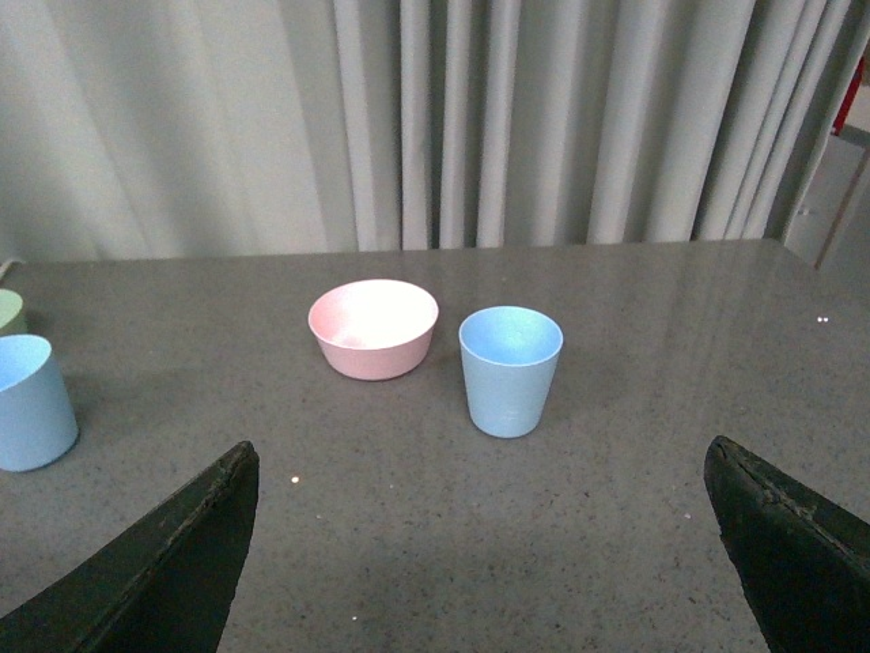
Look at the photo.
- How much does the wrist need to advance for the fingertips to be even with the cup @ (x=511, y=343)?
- Approximately 30.8 cm.
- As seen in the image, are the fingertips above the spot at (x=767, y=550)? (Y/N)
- Y.
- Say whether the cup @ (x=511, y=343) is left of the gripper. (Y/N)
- N.
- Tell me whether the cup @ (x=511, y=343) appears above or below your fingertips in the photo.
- Above.
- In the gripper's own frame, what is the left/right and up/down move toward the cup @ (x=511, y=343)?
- Right by 5.4 cm, then down by 16.2 cm.
